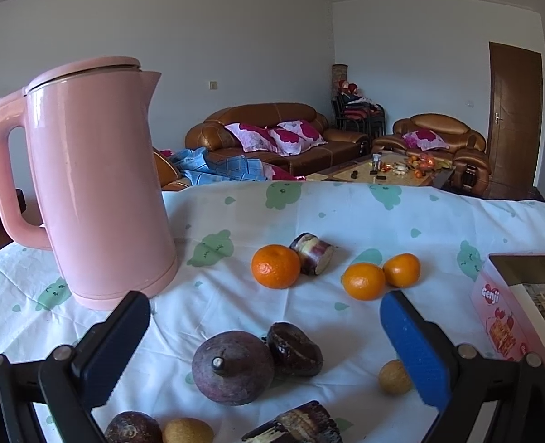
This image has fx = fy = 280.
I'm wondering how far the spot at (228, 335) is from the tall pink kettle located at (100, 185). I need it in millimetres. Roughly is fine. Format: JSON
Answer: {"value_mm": 158}
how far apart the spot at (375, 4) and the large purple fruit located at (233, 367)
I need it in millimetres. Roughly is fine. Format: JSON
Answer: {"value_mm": 5006}
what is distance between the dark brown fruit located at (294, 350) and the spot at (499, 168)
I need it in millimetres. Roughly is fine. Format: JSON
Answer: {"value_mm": 4460}
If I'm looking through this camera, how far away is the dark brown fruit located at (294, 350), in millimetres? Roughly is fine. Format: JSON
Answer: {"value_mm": 159}
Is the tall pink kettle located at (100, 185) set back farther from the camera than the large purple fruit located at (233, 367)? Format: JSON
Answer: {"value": true}
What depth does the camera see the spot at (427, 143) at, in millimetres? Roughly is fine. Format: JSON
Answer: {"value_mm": 2883}
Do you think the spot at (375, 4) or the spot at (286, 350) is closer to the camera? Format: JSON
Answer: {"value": "spot at (286, 350)"}
